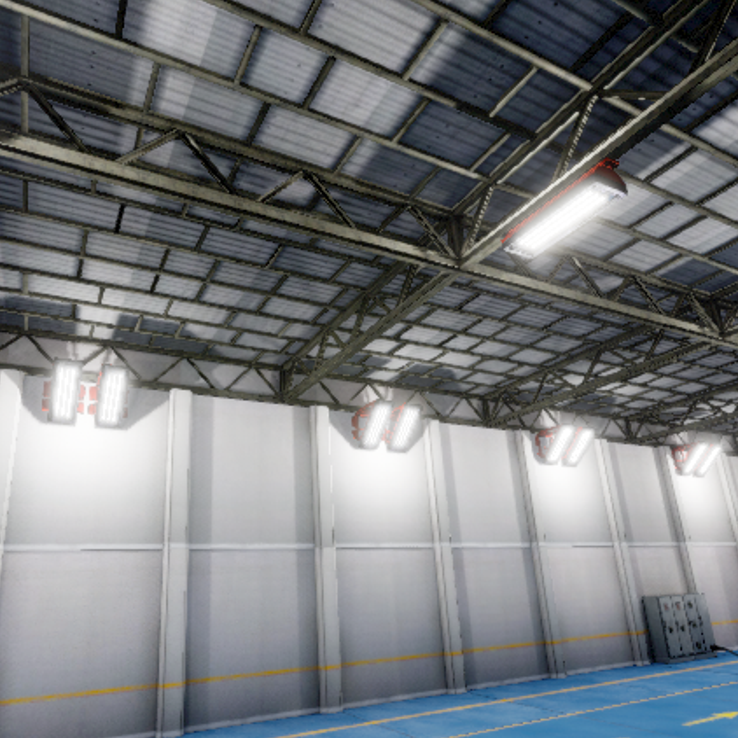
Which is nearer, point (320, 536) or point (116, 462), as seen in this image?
point (116, 462)

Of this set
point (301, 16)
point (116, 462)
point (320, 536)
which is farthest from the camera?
point (320, 536)

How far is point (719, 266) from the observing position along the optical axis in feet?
41.8

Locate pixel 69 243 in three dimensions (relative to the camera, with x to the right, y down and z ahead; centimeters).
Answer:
(-552, -225, 1003)

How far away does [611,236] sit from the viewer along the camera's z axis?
11444mm

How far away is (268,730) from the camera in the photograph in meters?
11.6

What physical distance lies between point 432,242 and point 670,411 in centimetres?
1733

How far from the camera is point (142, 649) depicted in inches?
457

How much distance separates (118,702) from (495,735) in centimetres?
794

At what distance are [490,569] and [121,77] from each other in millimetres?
15949

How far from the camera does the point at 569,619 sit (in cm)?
1844

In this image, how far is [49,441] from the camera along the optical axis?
12152 millimetres

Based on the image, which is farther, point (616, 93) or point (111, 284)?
point (111, 284)

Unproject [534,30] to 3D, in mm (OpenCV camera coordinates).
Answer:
(1891, -3935, 7215)

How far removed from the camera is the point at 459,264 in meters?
9.80

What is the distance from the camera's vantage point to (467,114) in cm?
828

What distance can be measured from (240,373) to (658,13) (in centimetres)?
1152

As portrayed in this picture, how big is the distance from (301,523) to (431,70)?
1099cm

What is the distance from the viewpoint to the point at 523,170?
9.45 m

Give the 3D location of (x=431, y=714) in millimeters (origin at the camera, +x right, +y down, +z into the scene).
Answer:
(1436, 8236, 12752)

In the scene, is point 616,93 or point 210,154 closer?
point 616,93

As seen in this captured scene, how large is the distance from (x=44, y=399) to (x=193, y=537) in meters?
4.78

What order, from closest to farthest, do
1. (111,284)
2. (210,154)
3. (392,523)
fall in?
(210,154) → (111,284) → (392,523)
